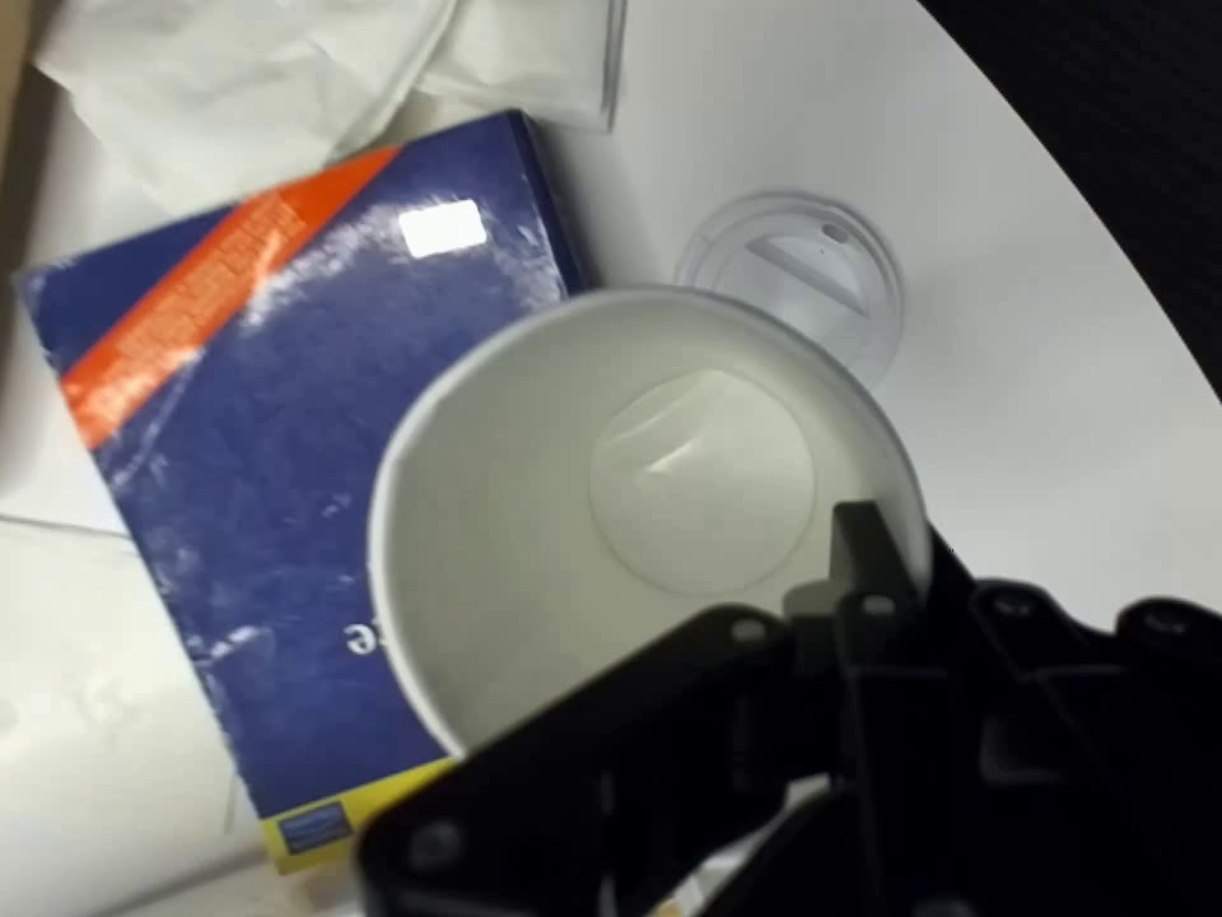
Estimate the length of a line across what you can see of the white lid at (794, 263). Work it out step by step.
Real size: about 8.3 cm
Edge pixels: (710, 218), (900, 320)
Apparent size = sqrt((900 - 710)^2 + (320 - 218)^2) = 216 px
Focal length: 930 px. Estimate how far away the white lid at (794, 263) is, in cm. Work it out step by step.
Distance = focal length * real size / apparent size = 930 * 8.3 / 216 = 35.7 cm
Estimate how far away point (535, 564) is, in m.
0.202
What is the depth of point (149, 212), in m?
0.352
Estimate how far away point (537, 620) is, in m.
0.198
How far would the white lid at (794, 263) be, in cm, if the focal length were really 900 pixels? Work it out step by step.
Distance = focal length * real size / apparent size = 900 * 8.3 / 216 = 34.6 cm
